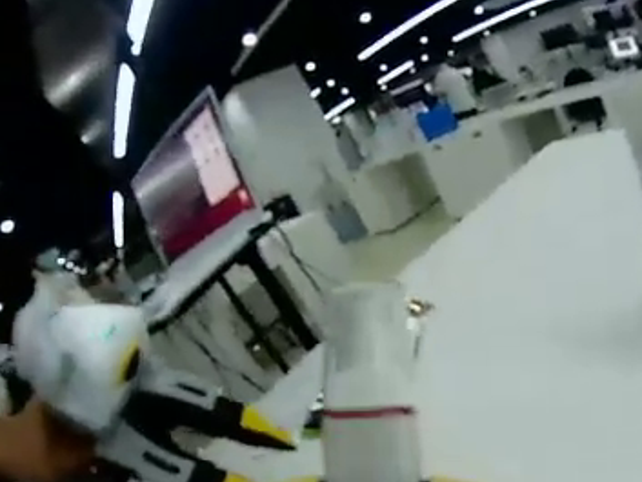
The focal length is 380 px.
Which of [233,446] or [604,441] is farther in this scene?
[233,446]

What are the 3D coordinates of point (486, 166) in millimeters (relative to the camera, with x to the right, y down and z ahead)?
(1164, -577, 2543)

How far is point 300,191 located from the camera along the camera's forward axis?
4.556m

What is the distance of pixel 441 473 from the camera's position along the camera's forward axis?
213 millimetres

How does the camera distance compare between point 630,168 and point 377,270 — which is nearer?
point 630,168

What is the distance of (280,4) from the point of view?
10.687ft

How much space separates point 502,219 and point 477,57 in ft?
19.327

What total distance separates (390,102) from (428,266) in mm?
5422

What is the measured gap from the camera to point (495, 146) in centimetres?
240.7

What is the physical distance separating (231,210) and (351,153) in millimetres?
3488

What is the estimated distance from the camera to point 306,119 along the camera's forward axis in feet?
15.090

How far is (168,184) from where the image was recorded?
70.1 cm

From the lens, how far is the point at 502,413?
23.1cm

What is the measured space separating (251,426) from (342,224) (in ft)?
13.256

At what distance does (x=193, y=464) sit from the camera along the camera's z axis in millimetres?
200

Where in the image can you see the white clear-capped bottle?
(371,442)

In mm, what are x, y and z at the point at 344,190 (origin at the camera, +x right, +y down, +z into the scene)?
(252, -568, 4211)

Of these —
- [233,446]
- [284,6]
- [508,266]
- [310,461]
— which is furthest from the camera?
[284,6]
